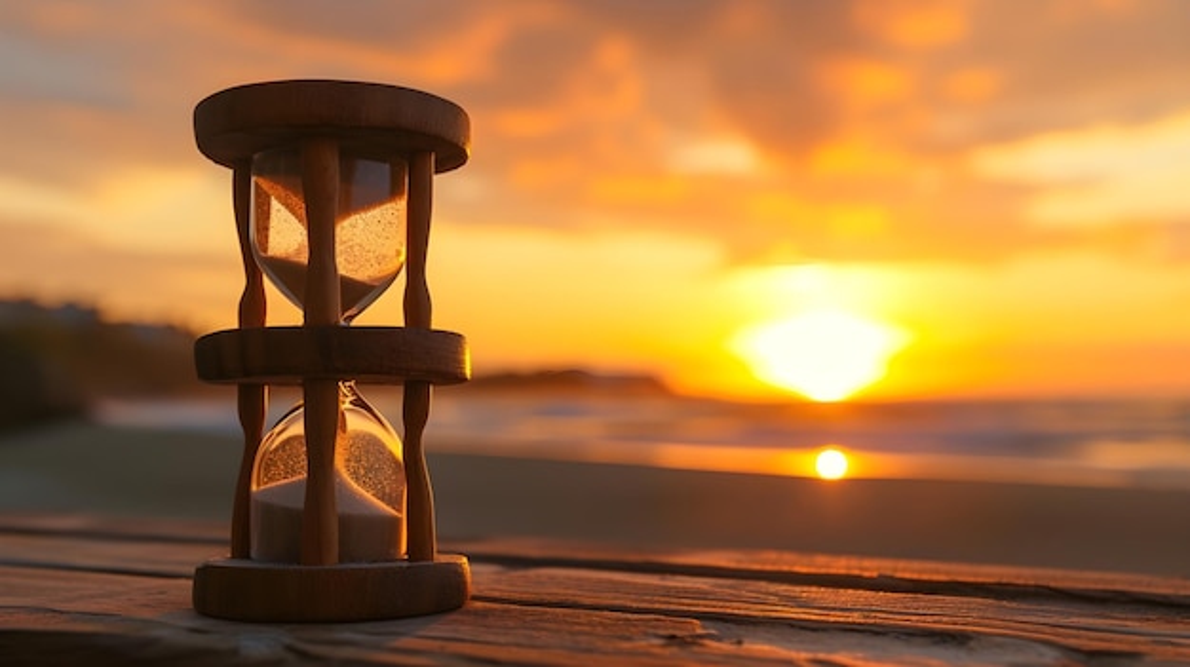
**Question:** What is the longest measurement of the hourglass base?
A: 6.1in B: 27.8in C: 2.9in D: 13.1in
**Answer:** C

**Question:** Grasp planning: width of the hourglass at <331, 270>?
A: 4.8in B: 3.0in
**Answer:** B

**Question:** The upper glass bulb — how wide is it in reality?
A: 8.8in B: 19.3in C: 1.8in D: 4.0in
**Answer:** C

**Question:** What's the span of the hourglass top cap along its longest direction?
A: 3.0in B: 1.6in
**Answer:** A

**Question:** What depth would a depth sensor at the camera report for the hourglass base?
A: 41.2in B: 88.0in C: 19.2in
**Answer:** C

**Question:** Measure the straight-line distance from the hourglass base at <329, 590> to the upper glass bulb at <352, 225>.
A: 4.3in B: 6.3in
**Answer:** A

